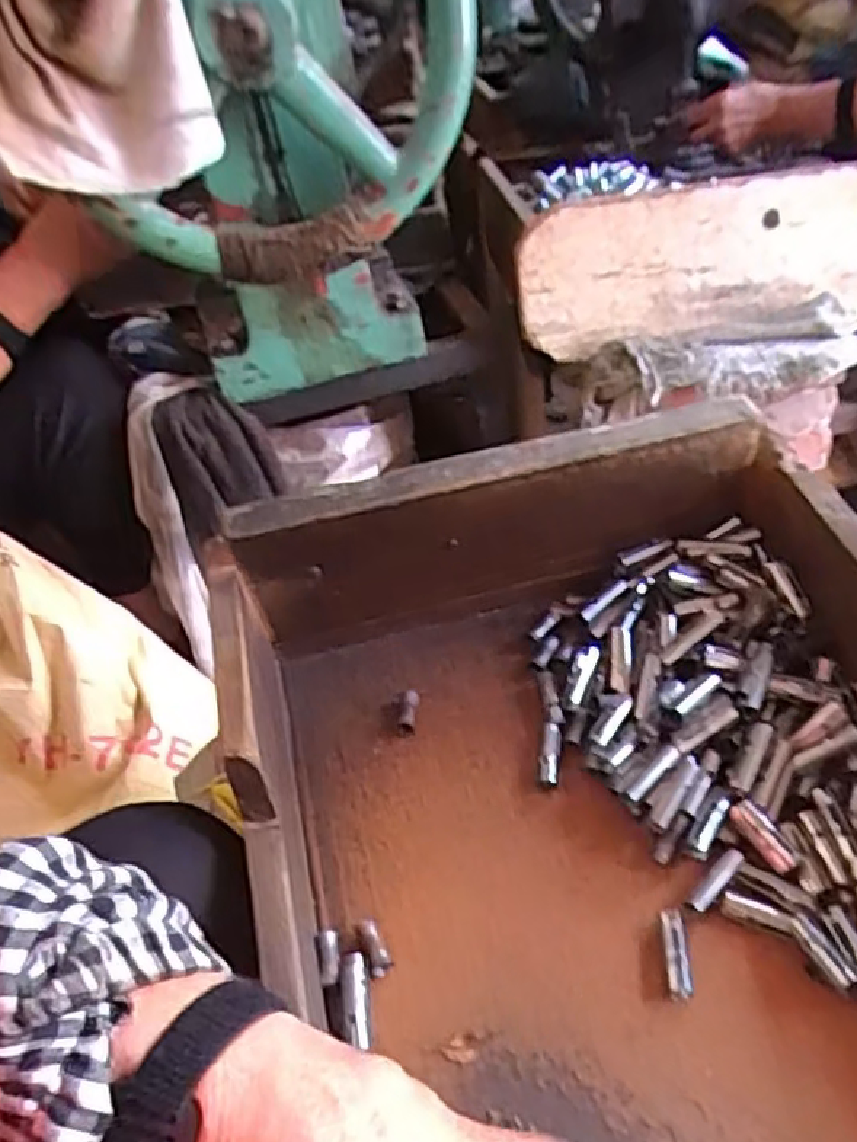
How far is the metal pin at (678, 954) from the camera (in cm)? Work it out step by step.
Edge pixels: (670, 908), (682, 1000)
Real span: about 4.2 cm
Span in the image = sqrt((682 - 670)^2 + (1000 - 908)^2) = 93 px
Focal length: about 860 px
Distance = focal length * real span / span in the image = 860 * 4.2 / 93 = 38.8 cm
